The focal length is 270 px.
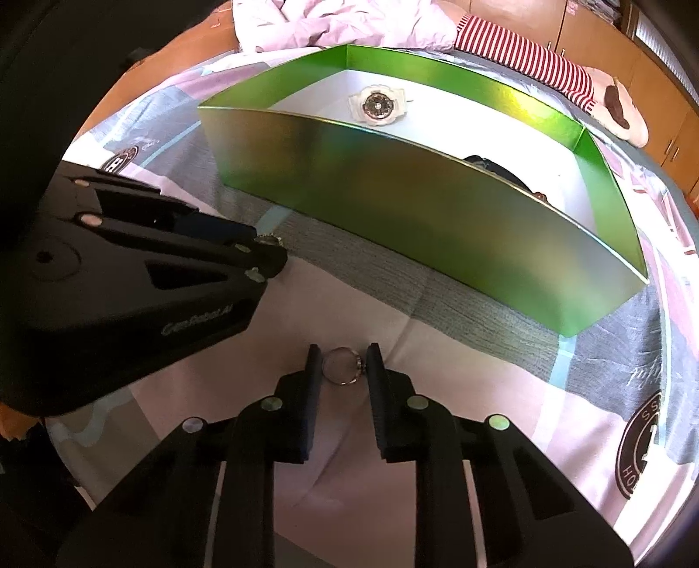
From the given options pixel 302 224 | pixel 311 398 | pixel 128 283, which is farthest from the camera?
pixel 302 224

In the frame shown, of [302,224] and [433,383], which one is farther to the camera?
[302,224]

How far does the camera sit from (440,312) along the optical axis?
0.138m

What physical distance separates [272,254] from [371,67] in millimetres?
253

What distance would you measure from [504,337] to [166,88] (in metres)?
0.539

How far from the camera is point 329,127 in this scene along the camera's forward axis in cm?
10.4

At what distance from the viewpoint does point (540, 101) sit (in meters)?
0.163

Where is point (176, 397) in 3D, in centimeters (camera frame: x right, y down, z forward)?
(-8.8, 5.9, 11.1)

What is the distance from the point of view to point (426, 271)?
150 millimetres

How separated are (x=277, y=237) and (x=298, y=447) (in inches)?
4.94

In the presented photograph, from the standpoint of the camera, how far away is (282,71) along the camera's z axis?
0.557 ft

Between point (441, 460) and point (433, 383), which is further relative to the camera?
point (433, 383)

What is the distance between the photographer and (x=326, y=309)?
0.139 m

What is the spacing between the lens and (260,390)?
0.385ft

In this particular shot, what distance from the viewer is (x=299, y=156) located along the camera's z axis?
128mm

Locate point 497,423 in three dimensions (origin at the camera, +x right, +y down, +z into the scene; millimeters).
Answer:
(47, 43, 65)

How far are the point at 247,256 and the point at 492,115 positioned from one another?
0.896ft
